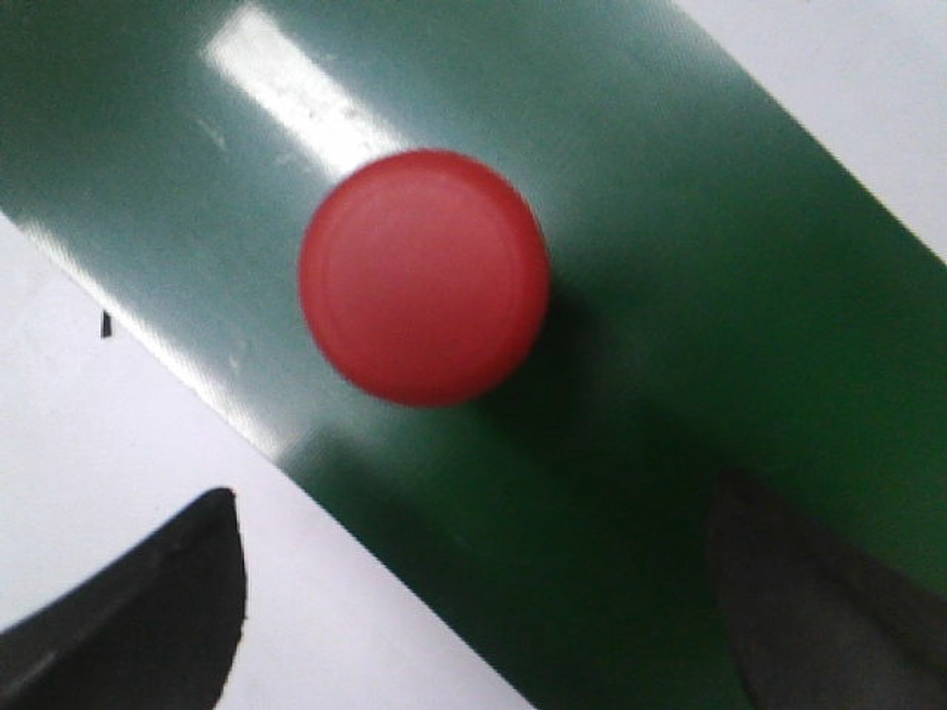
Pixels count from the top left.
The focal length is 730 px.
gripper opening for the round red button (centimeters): 3.3
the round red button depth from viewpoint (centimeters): 9.5
